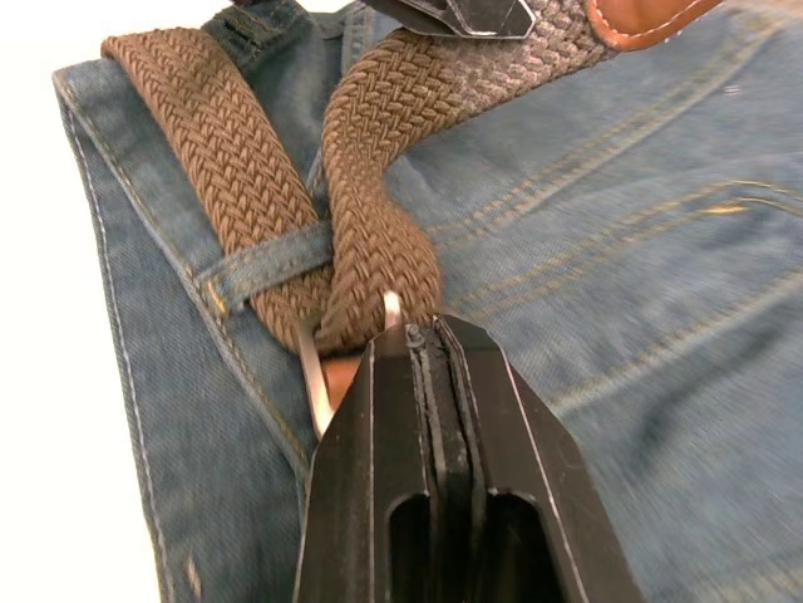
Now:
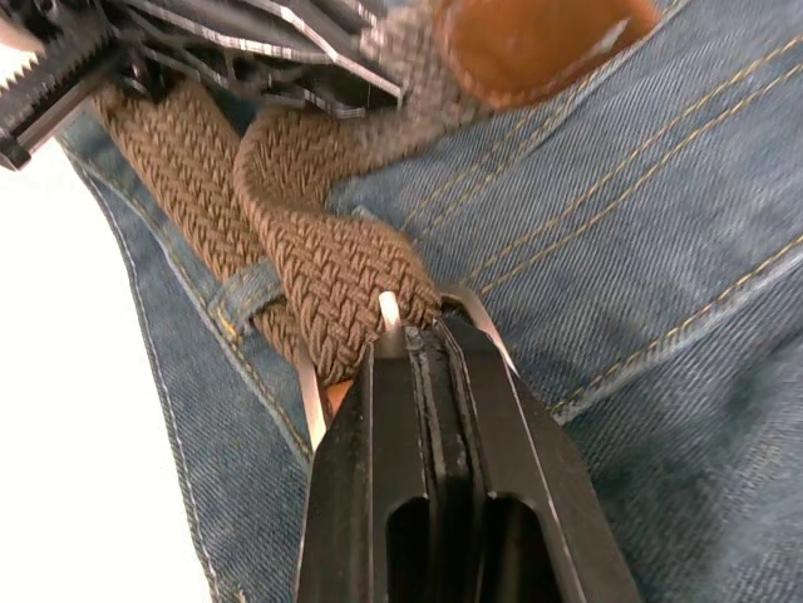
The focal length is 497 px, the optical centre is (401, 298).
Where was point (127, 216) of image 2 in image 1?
[106, 182]
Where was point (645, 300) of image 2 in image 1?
[587, 352]
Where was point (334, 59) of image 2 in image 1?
moved
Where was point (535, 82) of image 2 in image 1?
moved
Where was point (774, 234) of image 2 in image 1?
[681, 321]
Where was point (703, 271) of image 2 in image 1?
[631, 339]
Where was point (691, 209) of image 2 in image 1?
[626, 291]
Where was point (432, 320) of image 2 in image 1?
on the gripper
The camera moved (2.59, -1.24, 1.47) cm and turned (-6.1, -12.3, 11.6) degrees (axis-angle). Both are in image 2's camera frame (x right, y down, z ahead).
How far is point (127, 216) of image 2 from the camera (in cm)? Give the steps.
In image 1: (106, 182)
Lens distortion: small
Corrected for the turn = (106, 182) rotated by (6.1, 12.3, -11.6) degrees = (210, 187)
Disparity in x = 210 − 127 = 83 px
Pixels from centre = 210 − 401 = -191 px
Depth = (focal length × move right − pixels from centre × move ahead) / disparity = (497 × 2.59 − (-191) × 1.47) / 83 = (1287.23 − (-280.77)) / 83 = 1568 / 83 = 18.9 cm
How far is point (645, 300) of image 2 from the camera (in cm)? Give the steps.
In image 1: (587, 352)
Lens distortion: small
Corrected for the turn = (587, 352) rotated by (6.1, 12.3, -11.6) degrees = (723, 248)
Disparity in x = 723 − 645 = 78 px
Pixels from centre = 723 − 401 = 322 px
Depth = (focal length × move right − pixels from centre × move ahead) / disparity = (497 × 2.59 − 322 × 1.47) / 78 = (1287.23 − 473.34) / 78 = 813.89 / 78 = 10.4 cm
